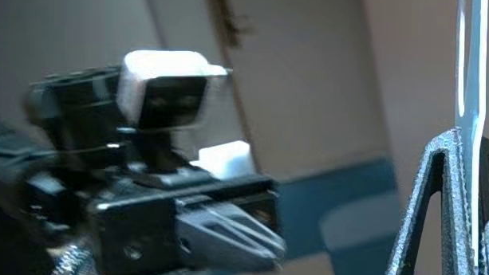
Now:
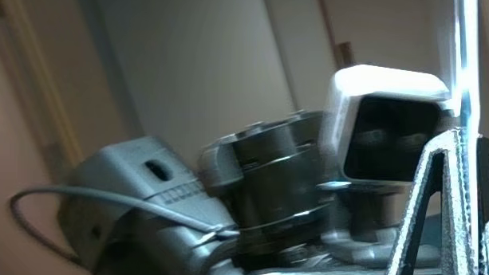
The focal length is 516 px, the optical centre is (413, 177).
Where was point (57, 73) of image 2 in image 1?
out of view
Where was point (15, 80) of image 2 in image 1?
out of view
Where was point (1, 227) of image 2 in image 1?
out of view
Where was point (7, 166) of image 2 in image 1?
out of view
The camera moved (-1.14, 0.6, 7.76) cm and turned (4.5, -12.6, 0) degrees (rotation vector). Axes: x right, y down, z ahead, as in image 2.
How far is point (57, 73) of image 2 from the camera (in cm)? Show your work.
In image 1: out of view, so can't triangulate
Depth by eye ≈ 121.7 cm
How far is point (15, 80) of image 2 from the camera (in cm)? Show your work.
In image 1: out of view, so can't triangulate
Depth by eye ≈ 114.4 cm
